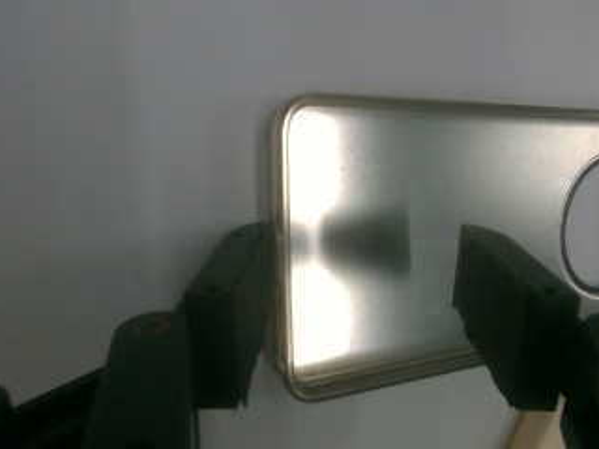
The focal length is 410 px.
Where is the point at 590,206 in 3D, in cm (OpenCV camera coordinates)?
(11.0, -0.7, 14.6)

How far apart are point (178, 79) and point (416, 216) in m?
0.075

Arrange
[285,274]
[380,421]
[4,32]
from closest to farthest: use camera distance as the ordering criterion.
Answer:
[4,32]
[285,274]
[380,421]

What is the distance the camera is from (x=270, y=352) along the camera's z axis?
0.376ft

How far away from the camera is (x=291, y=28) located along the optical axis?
0.336 feet

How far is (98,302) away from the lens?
99mm

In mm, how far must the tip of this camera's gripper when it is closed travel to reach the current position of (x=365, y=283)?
15

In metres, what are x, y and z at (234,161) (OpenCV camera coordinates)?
(-0.016, -0.016, 0.103)

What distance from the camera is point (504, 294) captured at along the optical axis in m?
0.073

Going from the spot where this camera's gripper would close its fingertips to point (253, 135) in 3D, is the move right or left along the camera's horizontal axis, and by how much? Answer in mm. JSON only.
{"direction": "left", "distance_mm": 28}

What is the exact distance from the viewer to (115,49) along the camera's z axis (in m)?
0.092

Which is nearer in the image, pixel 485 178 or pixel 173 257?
pixel 173 257

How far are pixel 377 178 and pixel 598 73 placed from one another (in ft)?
0.312

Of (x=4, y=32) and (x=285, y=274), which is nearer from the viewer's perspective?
(x=4, y=32)

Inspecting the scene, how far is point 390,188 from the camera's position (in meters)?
0.118

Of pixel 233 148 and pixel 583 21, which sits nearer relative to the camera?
pixel 233 148

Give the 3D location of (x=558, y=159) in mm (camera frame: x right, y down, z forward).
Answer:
(92, -23, 137)

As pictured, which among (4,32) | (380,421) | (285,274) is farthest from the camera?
(380,421)

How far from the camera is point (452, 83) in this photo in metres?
0.119

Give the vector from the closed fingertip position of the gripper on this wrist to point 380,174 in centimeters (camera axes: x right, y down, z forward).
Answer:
(0.7, -2.1, 0.5)

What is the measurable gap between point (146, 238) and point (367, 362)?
0.074 meters

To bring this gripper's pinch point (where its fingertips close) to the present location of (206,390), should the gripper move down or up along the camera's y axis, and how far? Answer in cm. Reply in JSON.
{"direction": "down", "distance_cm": 2.0}

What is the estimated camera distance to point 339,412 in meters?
0.125

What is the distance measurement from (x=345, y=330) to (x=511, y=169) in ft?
0.252

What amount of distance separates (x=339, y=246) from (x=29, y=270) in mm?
75

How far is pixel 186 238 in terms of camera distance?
0.337ft
